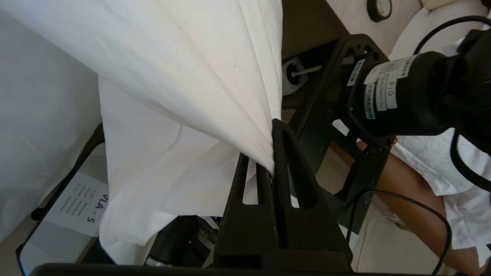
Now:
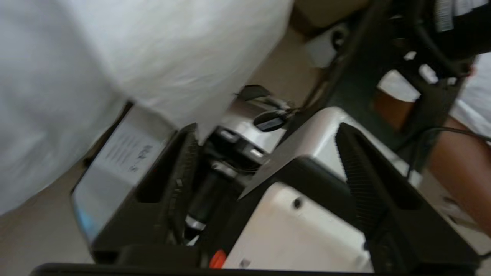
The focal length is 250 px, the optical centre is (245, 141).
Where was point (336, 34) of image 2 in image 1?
[289, 68]
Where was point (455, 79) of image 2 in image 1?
[381, 148]
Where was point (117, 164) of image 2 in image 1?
[73, 216]
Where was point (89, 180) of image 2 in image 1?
[40, 237]
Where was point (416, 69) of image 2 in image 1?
[352, 141]
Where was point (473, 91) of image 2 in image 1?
hidden
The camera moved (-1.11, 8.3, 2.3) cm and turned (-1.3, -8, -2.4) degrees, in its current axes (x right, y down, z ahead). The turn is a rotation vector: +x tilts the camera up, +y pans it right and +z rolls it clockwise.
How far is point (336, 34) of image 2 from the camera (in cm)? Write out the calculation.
Same point in image 1: (289, 68)
Lens distortion: small
Corrected for the turn = (289, 68) rotated by (1.3, 8, 2.4) degrees = (330, 62)
Disparity in y = 62 - 34 = 28 px
Pixels from centre = 62 - 141 = -79 px
Depth = (focal length * move down - pixels from centre * move ahead) / disparity = (250 * 8.3 - (-79) * 2.3) / 28 = (2075 - (-181.7)) / 28 = 2256.7 / 28 = 80.6 cm
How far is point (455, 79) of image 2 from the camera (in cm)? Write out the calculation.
Same point in image 1: (381, 148)
Lens distortion: small
Corrected for the turn = (381, 148) rotated by (1.3, 8, 2.4) degrees = (430, 150)
Disparity in y = 150 - 79 = 71 px
Pixels from centre = 150 - 141 = 9 px
Depth = (focal length * move down - pixels from centre * move ahead) / disparity = (250 * 8.3 - 9 * 2.3) / 71 = (2075 - 20.7) / 71 = 2054.3 / 71 = 28.9 cm
